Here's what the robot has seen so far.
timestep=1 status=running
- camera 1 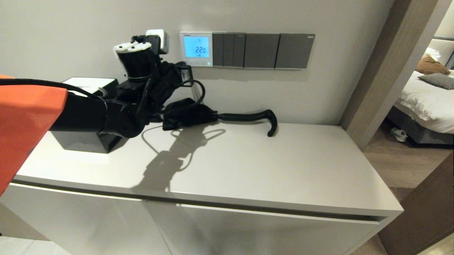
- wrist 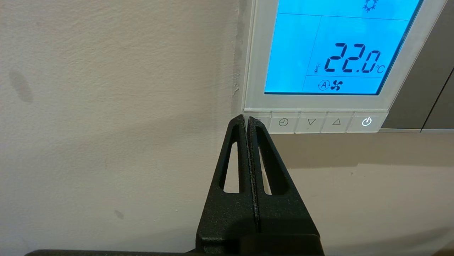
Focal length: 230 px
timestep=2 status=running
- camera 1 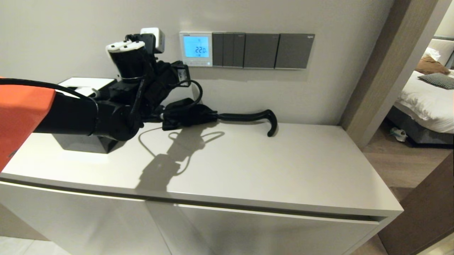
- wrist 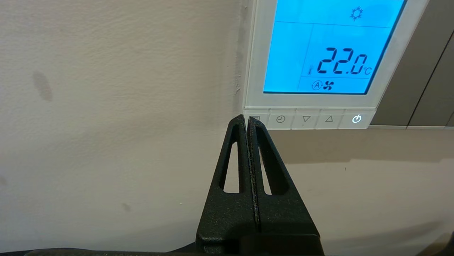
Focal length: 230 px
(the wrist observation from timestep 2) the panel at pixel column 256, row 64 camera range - 12 centimeters
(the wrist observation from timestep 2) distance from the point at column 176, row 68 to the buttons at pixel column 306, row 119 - 9 centimeters
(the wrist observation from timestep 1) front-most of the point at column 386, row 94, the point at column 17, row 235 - the point at column 386, row 94
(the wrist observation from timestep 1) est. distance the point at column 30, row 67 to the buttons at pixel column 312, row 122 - 15 centimeters
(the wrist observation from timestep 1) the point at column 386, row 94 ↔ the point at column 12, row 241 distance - 30 centimeters
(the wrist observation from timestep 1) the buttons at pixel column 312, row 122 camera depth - 13 centimeters
